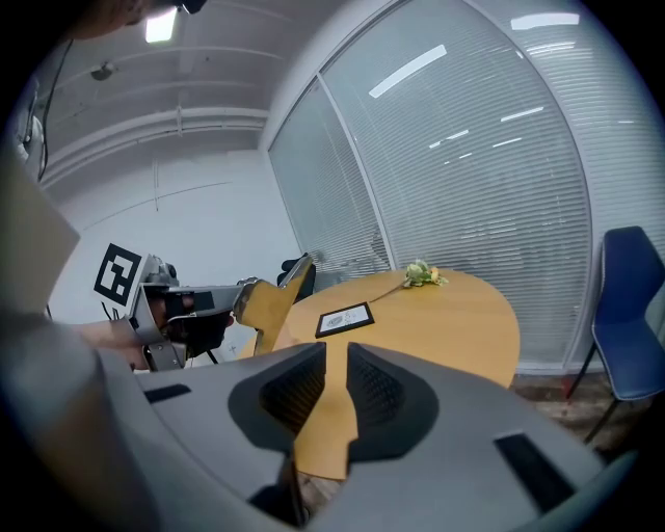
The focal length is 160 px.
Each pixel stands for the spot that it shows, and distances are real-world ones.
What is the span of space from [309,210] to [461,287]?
134.8 cm

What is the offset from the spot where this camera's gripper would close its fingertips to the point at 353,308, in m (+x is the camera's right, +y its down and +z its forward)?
(0.079, 0.116, 0.512)

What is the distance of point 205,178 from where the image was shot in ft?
4.603

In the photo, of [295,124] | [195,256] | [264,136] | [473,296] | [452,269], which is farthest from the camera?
[264,136]

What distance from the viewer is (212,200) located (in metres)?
1.445

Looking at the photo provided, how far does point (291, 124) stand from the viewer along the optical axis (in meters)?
1.181

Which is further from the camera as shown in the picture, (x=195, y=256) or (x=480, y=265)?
(x=195, y=256)

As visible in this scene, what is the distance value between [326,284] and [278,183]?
1.303 m

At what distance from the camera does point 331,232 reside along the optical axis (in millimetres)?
1332

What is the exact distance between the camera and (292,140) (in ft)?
4.139

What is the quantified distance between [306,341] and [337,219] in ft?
3.211

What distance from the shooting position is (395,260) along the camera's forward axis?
961 millimetres

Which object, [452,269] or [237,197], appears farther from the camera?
[237,197]

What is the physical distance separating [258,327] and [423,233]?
0.867 meters

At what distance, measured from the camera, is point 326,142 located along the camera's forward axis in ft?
3.335

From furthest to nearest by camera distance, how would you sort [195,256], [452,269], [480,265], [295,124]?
[195,256]
[295,124]
[452,269]
[480,265]

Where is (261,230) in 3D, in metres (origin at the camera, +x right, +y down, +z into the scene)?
(-0.852, -0.414, 1.666)

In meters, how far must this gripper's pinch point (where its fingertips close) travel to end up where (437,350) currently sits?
0.314

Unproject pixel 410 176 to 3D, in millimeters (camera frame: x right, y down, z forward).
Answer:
(393, -474, 711)

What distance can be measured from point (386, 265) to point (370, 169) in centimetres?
63.1

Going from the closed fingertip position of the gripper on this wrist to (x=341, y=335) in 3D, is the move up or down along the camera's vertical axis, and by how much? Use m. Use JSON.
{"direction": "down", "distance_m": 0.167}

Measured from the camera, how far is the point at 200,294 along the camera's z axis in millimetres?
136

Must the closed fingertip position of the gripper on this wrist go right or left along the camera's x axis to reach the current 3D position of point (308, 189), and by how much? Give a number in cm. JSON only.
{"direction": "left", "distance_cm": 25.1}

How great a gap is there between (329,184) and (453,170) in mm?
864

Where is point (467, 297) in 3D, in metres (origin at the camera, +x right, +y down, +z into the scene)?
(0.415, 0.099, 0.407)

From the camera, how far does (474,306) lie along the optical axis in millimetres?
355

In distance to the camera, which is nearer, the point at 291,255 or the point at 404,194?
the point at 404,194
